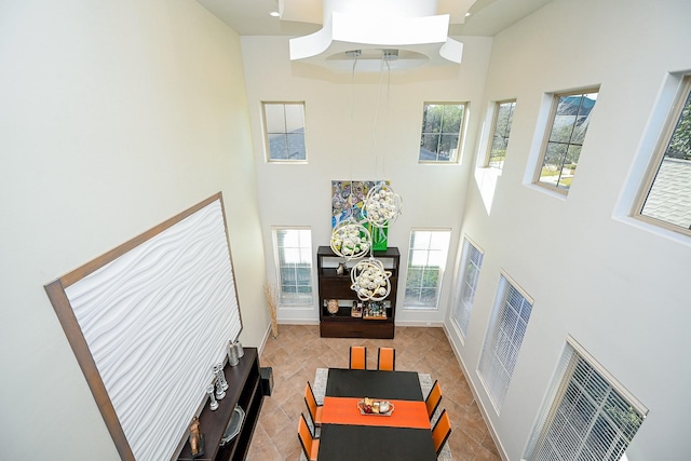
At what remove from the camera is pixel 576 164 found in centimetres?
288

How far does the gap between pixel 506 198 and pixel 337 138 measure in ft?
9.17

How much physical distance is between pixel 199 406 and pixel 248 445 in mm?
1257

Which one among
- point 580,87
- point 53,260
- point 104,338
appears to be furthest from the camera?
point 580,87

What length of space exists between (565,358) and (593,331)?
55 centimetres

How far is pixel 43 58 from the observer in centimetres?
153

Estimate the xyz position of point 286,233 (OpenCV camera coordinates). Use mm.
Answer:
(-1171, 64, 5645)

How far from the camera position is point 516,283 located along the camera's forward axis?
357cm

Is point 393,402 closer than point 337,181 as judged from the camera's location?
Yes

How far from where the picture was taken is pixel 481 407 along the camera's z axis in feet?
14.3

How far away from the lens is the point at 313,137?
488 centimetres

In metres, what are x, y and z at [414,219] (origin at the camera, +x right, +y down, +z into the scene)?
(1.29, -0.20, 5.33)

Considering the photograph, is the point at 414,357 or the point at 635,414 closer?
the point at 635,414

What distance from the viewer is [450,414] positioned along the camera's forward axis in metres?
4.33

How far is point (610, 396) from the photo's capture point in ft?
7.71

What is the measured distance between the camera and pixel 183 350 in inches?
110

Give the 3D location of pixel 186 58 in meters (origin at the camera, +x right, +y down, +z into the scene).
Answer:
(-1.63, -1.76, 2.91)

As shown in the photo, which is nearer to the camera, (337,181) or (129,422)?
(129,422)

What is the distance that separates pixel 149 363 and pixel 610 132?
13.8 feet

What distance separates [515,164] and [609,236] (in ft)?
5.43

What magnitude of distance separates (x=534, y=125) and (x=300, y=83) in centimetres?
341

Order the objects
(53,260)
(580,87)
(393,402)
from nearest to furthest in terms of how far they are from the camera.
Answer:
1. (53,260)
2. (580,87)
3. (393,402)

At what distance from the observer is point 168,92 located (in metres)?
2.61
